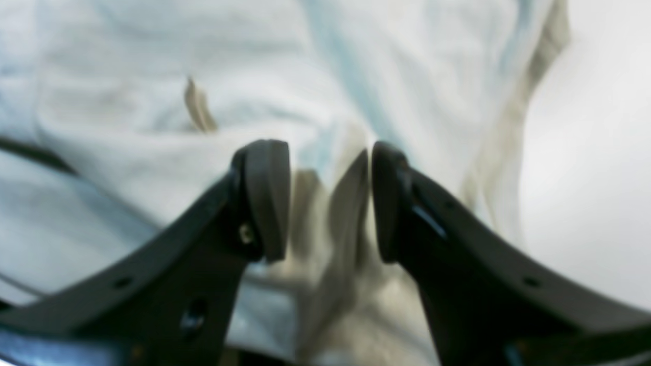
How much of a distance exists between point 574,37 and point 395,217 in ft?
0.547

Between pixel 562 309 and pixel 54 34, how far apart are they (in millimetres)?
227

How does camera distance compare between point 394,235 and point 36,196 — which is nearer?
point 394,235

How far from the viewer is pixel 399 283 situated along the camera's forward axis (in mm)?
123

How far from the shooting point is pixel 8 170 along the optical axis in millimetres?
160

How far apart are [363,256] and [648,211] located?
0.491ft

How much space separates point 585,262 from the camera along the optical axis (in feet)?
0.454

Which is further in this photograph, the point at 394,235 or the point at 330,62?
the point at 330,62

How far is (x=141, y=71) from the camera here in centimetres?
14.6

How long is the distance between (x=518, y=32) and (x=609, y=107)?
0.068 metres

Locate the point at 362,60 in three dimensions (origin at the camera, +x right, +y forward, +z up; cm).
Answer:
(1.8, 13.5, 5.8)

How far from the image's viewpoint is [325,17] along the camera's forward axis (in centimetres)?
14.5

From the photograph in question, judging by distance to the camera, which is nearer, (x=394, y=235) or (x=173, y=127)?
(x=394, y=235)

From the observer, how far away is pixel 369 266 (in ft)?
0.398

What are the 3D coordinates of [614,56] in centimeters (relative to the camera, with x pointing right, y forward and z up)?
(15.9, 15.3, 7.0)

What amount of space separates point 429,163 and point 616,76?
0.129m

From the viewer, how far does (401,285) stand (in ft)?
0.404

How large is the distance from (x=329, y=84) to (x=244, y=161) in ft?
0.223

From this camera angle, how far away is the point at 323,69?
5.39 inches

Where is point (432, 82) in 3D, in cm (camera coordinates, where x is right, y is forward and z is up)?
(5.1, 13.5, 4.7)

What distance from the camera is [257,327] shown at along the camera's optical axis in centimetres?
11.7
